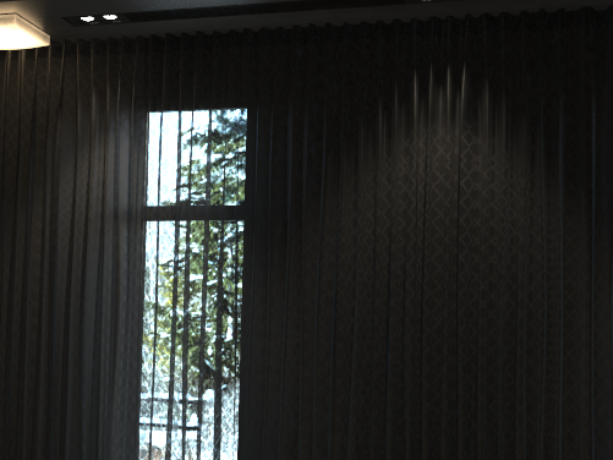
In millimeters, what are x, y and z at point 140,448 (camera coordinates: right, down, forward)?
(-1052, 1386, 6776)

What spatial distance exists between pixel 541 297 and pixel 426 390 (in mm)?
844

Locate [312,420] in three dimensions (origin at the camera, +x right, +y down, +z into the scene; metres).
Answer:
(0.04, 1.18, 6.72)

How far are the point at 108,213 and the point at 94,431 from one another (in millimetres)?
1418

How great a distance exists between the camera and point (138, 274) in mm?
7004

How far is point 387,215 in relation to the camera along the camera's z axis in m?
6.72

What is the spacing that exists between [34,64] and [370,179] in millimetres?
2409

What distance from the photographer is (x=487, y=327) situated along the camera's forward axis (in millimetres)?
6465

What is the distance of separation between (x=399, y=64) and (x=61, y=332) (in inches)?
109

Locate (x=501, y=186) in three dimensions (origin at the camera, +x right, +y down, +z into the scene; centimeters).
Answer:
(112, -25, 650)

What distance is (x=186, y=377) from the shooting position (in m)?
6.72

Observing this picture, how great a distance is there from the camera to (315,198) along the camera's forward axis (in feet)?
22.3

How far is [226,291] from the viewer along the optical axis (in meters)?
6.83

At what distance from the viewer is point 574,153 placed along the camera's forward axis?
652 centimetres

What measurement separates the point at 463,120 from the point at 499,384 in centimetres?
156

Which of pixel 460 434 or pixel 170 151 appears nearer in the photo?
pixel 460 434

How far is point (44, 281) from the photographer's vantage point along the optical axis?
23.1ft

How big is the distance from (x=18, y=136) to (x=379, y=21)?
2.49m

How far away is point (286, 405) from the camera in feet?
21.6

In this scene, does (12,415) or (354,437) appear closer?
(354,437)

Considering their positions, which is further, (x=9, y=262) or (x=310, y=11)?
(x=9, y=262)
